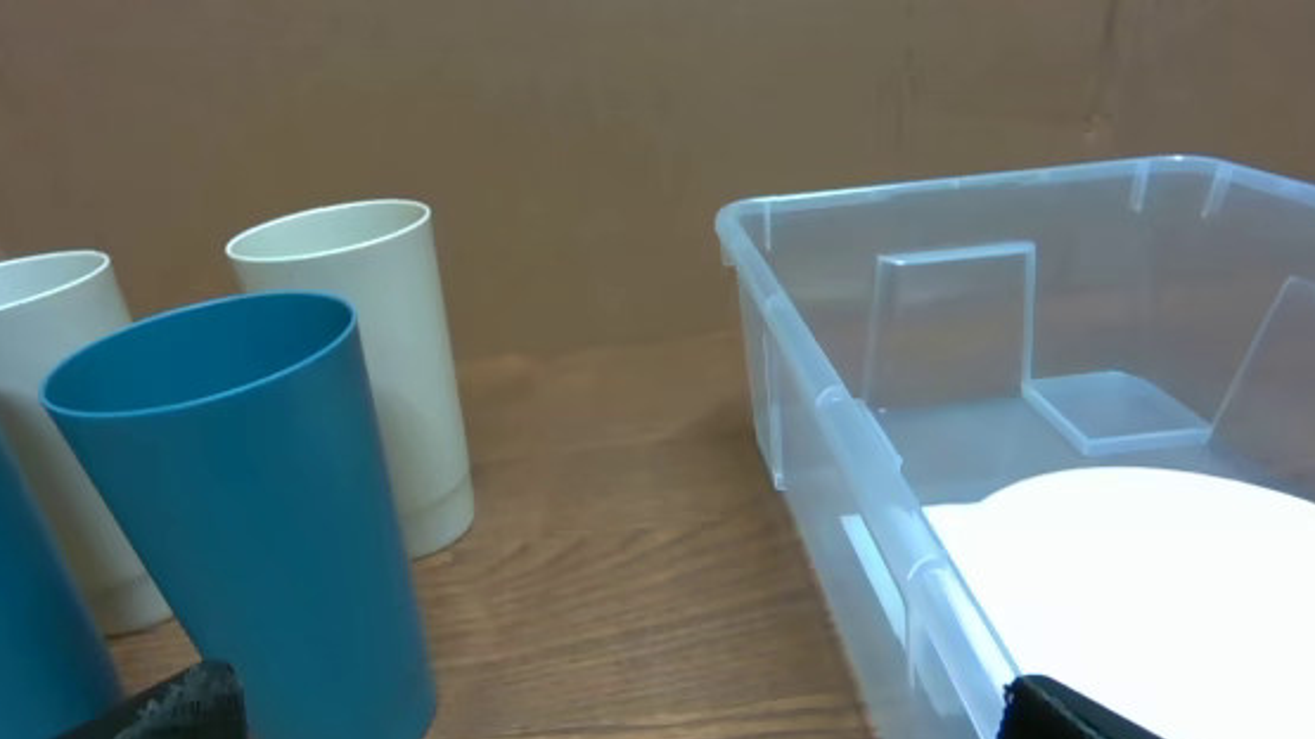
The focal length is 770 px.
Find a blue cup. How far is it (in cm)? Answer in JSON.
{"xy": [212, 403], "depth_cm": 20.0}
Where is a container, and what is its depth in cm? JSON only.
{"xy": [1017, 328], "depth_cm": 45.4}
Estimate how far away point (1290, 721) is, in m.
0.257
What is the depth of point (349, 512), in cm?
24.0
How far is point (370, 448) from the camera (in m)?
0.247
